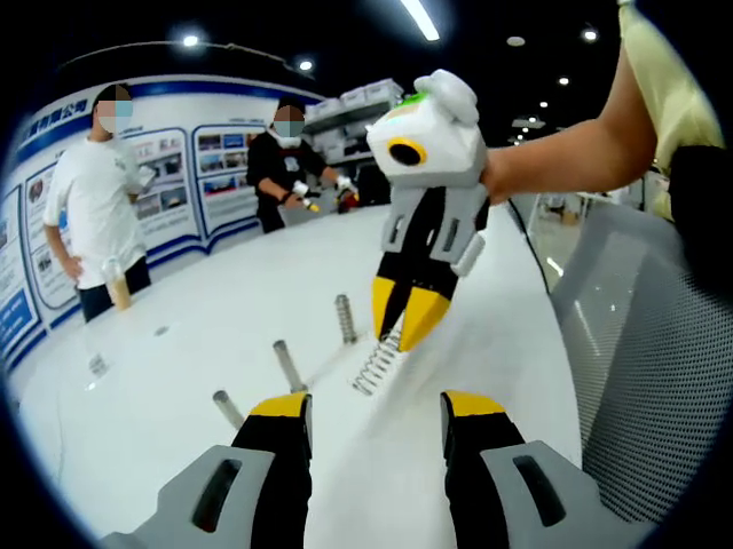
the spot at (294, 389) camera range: 19.8 centimeters
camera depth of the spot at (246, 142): 205.6 centimeters
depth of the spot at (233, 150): 193.9 centimeters
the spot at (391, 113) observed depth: 13.9 centimeters
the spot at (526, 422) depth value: 13.7 centimeters
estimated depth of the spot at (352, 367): 23.4 centimeters
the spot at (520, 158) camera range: 18.1 centimeters
